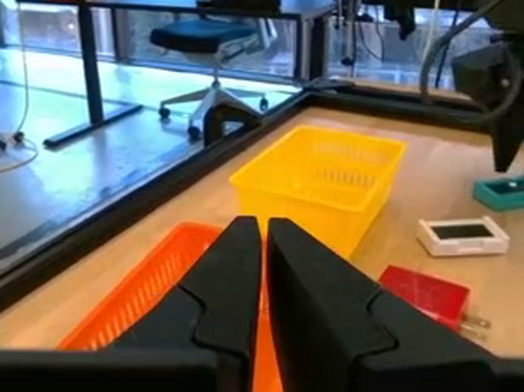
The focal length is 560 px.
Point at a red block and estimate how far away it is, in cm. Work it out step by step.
Location: (435, 295)
Opposite edges: (387, 269), (462, 310)
Size in pixels = √((462 − 387)² + (310 − 269)²) = 85 px
Real size ≈ 5.4 cm
Depth = focal length × real size ÷ size in pixels = 560 × 5.4 ÷ 85 = 35.6 cm
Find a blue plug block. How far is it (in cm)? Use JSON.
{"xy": [507, 196], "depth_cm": 51.1}
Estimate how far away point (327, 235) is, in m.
0.44
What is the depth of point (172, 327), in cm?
6.3
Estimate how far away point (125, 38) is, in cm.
422.7
